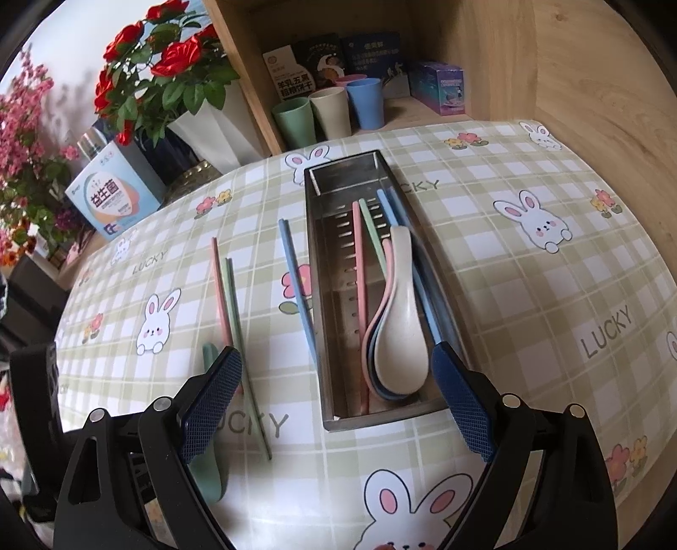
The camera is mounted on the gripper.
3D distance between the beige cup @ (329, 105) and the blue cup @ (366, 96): 0.07 metres
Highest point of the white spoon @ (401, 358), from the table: 0.03 metres
